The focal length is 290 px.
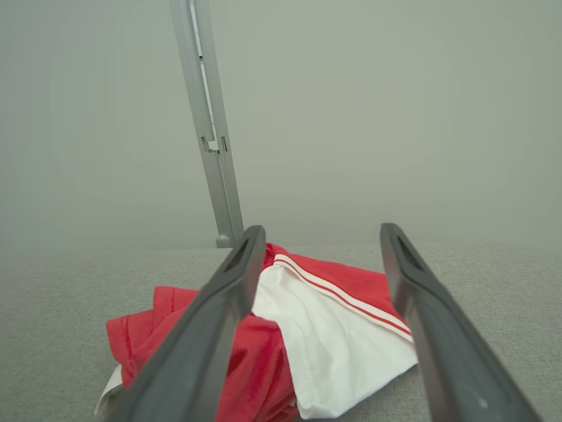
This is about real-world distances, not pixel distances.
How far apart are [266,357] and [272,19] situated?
2.078 feet

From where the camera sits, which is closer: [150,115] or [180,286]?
[180,286]

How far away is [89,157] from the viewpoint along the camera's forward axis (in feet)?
2.55

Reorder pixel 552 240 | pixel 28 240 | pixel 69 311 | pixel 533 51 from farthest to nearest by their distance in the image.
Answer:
pixel 28 240
pixel 552 240
pixel 533 51
pixel 69 311

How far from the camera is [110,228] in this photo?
85.4 cm

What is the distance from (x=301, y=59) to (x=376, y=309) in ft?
1.79

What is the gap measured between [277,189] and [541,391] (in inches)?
23.86

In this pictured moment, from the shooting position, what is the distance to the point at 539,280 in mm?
327

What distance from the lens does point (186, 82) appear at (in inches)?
26.32

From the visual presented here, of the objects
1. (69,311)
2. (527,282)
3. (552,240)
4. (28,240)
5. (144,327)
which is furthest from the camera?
(28,240)

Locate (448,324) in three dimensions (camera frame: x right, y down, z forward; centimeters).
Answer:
(4.0, 2.7, 6.4)

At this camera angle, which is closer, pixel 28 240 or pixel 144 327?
pixel 144 327

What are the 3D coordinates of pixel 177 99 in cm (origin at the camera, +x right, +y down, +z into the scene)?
(-23.5, -25.4, 68.7)

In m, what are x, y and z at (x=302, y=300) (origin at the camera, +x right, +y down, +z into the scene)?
(0.019, 0.076, 0.242)

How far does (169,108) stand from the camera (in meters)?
0.70

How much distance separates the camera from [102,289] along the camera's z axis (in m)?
0.40

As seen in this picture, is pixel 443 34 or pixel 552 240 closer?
pixel 443 34

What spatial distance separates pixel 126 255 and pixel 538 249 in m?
0.67

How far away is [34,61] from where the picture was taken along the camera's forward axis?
0.70 m

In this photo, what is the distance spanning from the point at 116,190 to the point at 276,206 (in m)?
0.42

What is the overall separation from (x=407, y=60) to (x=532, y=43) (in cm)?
25.3

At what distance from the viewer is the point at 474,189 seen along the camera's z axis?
65.2 cm

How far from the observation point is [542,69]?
533mm
